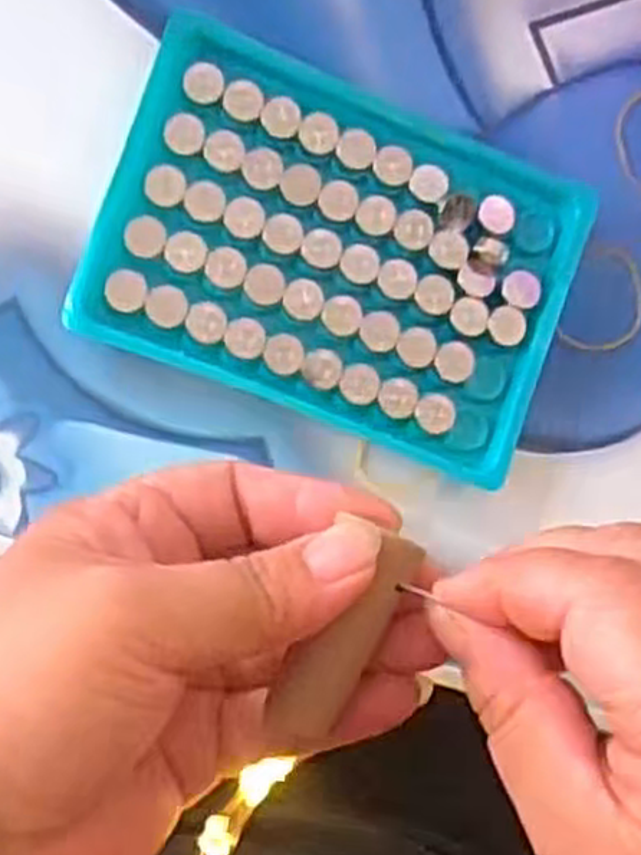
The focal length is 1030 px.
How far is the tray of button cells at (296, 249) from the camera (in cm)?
29.2
